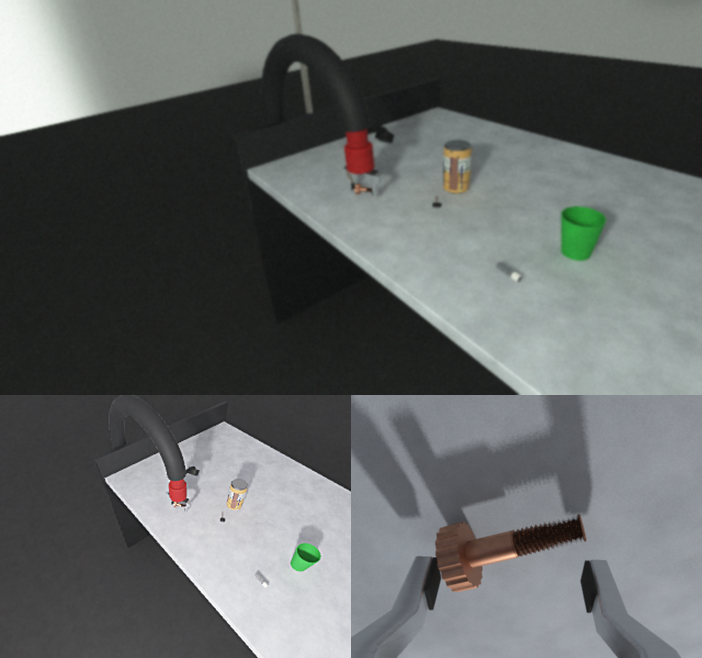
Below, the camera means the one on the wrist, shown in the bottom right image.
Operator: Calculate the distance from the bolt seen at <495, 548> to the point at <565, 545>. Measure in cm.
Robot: The bolt seen at <495, 548> and the point at <565, 545> sit about 4.1 cm from each other.
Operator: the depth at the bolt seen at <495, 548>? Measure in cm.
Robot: The bolt seen at <495, 548> sits 12.7 cm from the camera.
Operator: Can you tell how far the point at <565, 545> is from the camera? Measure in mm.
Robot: In this image, the depth of the point at <565, 545> is roughly 153 mm.
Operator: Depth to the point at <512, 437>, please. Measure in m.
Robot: The depth of the point at <512, 437> is 0.119 m.
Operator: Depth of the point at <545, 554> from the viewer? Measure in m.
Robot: The depth of the point at <545, 554> is 0.156 m.
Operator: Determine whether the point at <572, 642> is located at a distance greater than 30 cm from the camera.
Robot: no
